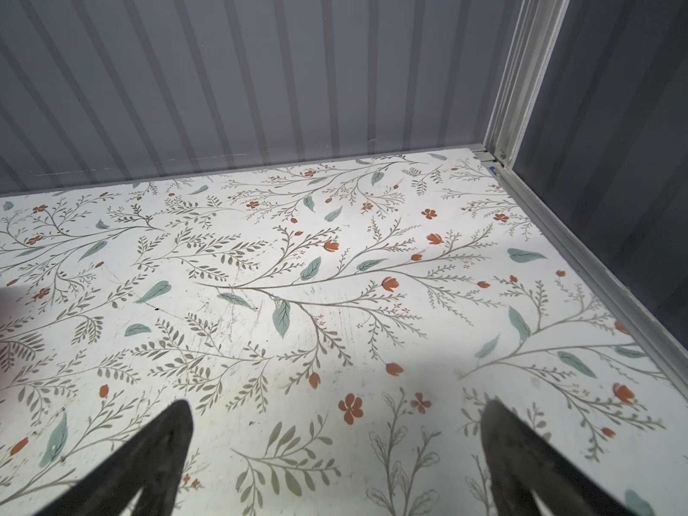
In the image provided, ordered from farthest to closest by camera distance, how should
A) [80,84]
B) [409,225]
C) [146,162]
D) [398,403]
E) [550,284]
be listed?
1. [146,162]
2. [80,84]
3. [409,225]
4. [550,284]
5. [398,403]

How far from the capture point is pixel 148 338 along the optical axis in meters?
0.24

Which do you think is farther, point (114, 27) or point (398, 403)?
point (114, 27)

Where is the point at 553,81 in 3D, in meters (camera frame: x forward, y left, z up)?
(0.360, -0.259, 0.205)

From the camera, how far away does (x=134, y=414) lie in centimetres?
19.7

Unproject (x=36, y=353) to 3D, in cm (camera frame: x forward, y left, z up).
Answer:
(23.3, 25.2, -7.3)

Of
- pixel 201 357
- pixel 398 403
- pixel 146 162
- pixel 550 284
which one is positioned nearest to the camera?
pixel 398 403

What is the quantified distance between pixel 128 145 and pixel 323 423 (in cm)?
46.8

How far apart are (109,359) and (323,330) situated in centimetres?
16.9

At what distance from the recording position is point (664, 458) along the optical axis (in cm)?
16.7

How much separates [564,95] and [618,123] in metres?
0.08

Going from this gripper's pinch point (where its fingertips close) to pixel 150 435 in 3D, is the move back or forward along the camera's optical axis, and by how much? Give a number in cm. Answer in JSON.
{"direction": "back", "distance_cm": 2.2}

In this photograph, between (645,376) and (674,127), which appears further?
(674,127)

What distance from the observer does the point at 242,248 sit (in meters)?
0.30

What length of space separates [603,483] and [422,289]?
147 millimetres

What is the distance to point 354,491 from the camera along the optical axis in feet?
0.54

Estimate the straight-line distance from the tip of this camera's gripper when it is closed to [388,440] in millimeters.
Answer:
105

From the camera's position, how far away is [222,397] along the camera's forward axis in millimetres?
203

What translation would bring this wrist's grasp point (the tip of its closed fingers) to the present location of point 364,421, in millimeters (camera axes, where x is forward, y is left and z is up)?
(92, -16, -49)

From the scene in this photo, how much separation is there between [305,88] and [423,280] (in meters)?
0.30

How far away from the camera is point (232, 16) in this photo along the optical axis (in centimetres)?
33.6

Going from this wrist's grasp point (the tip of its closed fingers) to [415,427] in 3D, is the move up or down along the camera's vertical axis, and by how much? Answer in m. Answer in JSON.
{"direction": "down", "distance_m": 0.050}

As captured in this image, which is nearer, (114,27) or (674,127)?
(674,127)

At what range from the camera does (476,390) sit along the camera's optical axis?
0.20 m

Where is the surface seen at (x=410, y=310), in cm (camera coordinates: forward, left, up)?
(24.2, -5.5, -4.1)

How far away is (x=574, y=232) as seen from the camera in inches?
13.74

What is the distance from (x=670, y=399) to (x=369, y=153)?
0.40m
